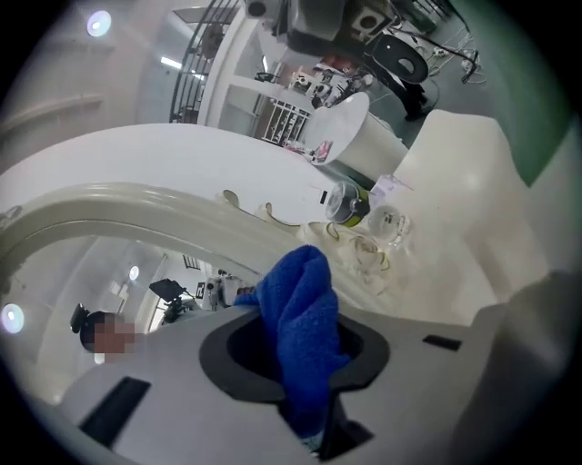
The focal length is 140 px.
Prompt: How much extra depth does pixel [356, 251] have over the cloth at [305, 327]? I need it in cm. Number only.
Response: 13.1

Prompt: What's the distance to pixel [302, 325] from the camera position? I need it in cm. Number only.
Response: 6.4

Prompt: Which is nearest the camera out of pixel [339, 218] and pixel [191, 215]?
Response: pixel [191, 215]

Prompt: Depth to pixel [209, 202], please. I need it in cm. Number only.
Response: 14.6

Prompt: Along the viewing direction, how far away is pixel [228, 257]? I need it in cm. Number only.
Response: 13.8

Prompt: Along the viewing direction, how far away is pixel [346, 216]? I need it in cm. Number only.
Response: 16.7

